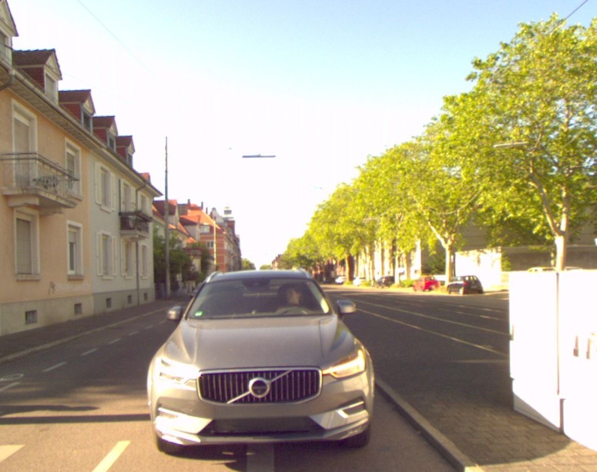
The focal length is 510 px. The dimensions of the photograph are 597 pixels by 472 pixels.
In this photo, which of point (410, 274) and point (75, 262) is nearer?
point (75, 262)

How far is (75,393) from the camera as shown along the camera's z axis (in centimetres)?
752

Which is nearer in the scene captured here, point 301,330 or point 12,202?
point 301,330

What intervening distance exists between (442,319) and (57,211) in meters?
13.1

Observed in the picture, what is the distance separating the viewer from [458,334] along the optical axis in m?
13.0

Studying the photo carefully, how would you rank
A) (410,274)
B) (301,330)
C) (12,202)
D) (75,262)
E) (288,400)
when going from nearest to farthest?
1. (288,400)
2. (301,330)
3. (12,202)
4. (75,262)
5. (410,274)

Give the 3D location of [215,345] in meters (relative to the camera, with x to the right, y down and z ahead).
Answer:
(-0.78, 1.01, 4.57)

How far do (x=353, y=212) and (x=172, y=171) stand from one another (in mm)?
41984

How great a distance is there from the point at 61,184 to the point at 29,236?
86.3 inches

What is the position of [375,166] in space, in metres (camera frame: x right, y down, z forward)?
(8.74, -8.01, 62.84)

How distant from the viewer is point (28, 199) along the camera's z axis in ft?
47.1

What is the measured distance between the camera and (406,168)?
1693 inches

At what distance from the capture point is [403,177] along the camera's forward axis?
4342 cm

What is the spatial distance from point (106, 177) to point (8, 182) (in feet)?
34.6

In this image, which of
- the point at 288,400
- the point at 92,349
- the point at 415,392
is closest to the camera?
the point at 288,400

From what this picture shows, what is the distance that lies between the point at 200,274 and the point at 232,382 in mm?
56419

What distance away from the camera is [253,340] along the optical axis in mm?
4608

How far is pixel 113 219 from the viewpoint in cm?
2480

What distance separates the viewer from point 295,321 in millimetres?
5425

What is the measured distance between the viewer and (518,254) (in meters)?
45.4

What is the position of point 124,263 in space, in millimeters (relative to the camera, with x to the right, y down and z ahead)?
(-9314, 1453, 26387)

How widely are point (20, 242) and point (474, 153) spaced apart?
25125 mm

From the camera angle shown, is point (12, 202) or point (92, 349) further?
point (12, 202)
